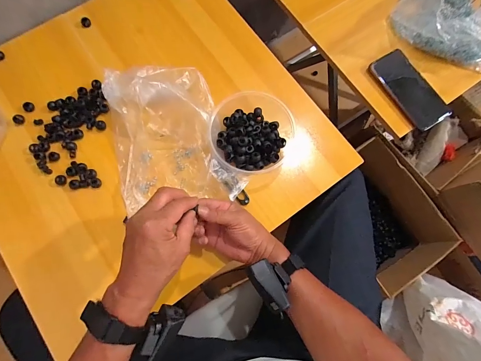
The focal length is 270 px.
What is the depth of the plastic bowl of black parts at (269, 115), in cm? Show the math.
Edge pixels: (209, 129), (295, 129)
True size ≈ 15.2 cm
Size in the image = 295 − 209 = 86 px
Distance from the camera = focal length × true size ÷ size in the image = 270 × 15.2 ÷ 86 = 47.7 cm
